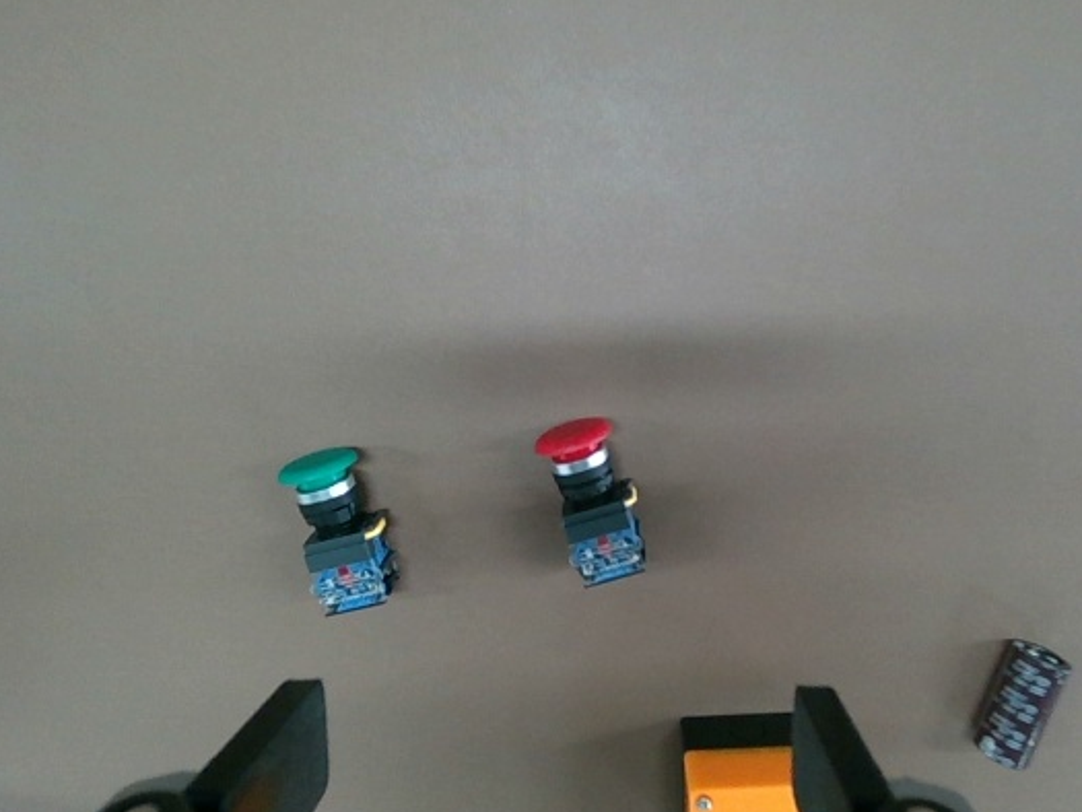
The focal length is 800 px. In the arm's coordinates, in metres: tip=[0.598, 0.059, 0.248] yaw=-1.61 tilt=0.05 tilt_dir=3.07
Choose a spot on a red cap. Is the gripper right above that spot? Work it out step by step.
Red cap: pixel (576, 437)
Going straight down, the gripper lands at: (592, 462)
Gap right in the image ≈ -0.007 m
Gap up in the image ≈ 0.012 m
Image right, in the arm's axes = (cos(yaw), sin(yaw)) = (cos(-1.61), sin(-1.61)) = (-0.039, -0.999)
Image up, in the arm's axes = (-sin(yaw), cos(yaw)) = (0.999, -0.039)
Move = gap right · image right + gap up · image up = -0.007 · (-0.039, -0.999) + 0.012 · (0.999, -0.039) = (0.012, 0.007) m
Target = tip + move = (0.598, 0.059) + (0.012, 0.007) = (0.610, 0.066) m
Distance to move = √(0.012² + 0.007²) = 0.014 m
Lined up (within 0.02 m)? 0.014 < 0.02, so yes
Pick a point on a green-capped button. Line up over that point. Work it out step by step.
Green-capped button: pixel (322, 468)
Going straight down, the gripper lands at: (592, 462)
Gap right in the image ≈ -0.129 m
Gap up in the image ≈ -0.001 m
Image right, in the arm's axes = (cos(yaw), sin(yaw)) = (cos(-1.61), sin(-1.61)) = (-0.039, -0.999)
Image up, in the arm's axes = (-sin(yaw), cos(yaw)) = (0.999, -0.039)
Move = gap right · image right + gap up · image up = -0.129 · (-0.039, -0.999) + (-0.001) · (0.999, -0.039) = (0.004, 0.129) m
Target = tip + move = (0.598, 0.059) + (0.004, 0.129) = (0.602, 0.188) m
Distance to move = √(0.004² + 0.129²) = 0.129 m
Lined up already (within 0.02 m)? 0.129 ≥ 0.02, so no
